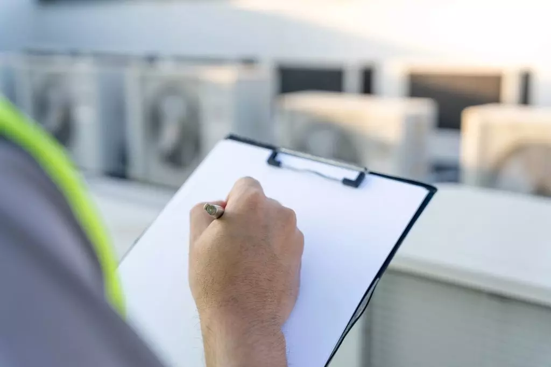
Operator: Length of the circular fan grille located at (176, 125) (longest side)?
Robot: roughly 0.46 metres
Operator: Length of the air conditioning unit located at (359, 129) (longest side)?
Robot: roughly 0.71 metres
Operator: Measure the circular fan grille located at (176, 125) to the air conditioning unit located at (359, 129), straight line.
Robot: roughly 1.29 metres
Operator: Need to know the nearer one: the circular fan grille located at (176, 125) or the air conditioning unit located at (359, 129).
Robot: the air conditioning unit
